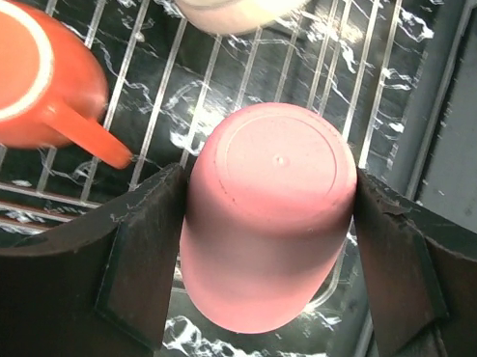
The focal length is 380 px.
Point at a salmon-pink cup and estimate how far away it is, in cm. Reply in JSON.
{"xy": [273, 212], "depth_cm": 11.1}
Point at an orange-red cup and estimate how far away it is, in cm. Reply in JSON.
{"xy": [19, 72], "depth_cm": 16.9}
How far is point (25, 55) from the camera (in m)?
0.17
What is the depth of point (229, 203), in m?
0.11
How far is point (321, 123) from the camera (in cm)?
13.4
